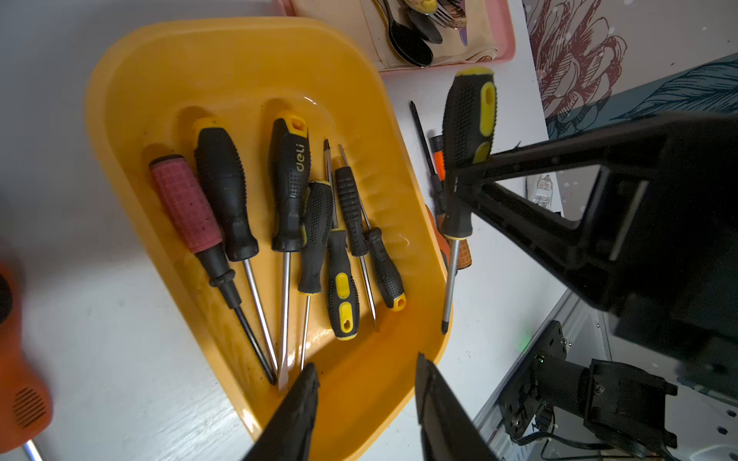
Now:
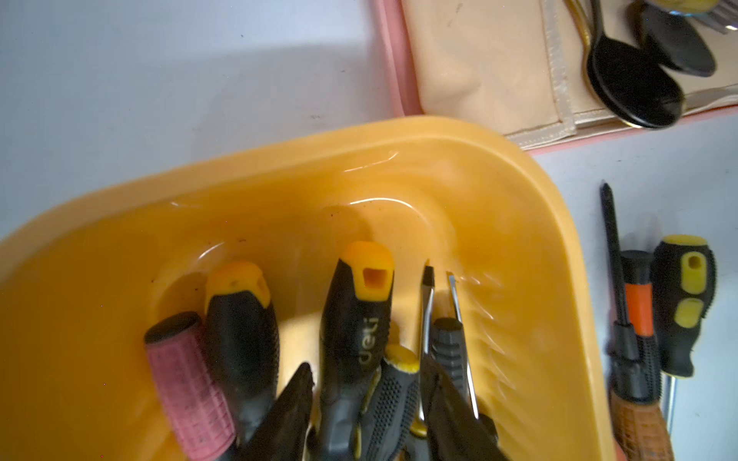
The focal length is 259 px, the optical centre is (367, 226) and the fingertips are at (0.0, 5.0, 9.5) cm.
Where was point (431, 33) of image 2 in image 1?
[303, 3]
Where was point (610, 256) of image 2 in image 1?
[420, 140]
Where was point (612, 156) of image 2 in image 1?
[411, 87]
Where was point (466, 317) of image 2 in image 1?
[352, 170]
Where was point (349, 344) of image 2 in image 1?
[289, 157]
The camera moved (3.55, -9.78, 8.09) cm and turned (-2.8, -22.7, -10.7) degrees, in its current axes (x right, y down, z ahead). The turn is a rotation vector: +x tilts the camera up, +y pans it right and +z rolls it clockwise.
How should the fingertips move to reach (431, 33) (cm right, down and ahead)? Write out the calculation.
Same point in image 1: (303, 3)
Lens distortion: small, but non-square pixels can throw off triangulation
Depth ≈ 12.0 cm
Right of the camera ≈ 3.0 cm
Down from the camera ≈ -8.4 cm
From the fingertips = (right, down, depth) - fingertips = (3.0, -8.4, 12.0) - (0.0, 5.0, 9.5) = (3.0, -13.4, 2.5) cm
Is that point where the fingertips would close? no
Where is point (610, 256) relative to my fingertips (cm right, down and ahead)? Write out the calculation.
Same point in image 1: (420, 140)
Lens distortion: small, but non-square pixels can throw off triangulation
Depth ≈ 15.9 cm
Right of the camera ≈ 15.0 cm
Down from the camera ≈ 1.7 cm
From the fingertips = (right, down, depth) - fingertips = (15.0, 1.7, 15.9) - (0.0, 5.0, 9.5) = (15.0, -3.3, 6.4) cm
Is that point where the fingertips would close? no
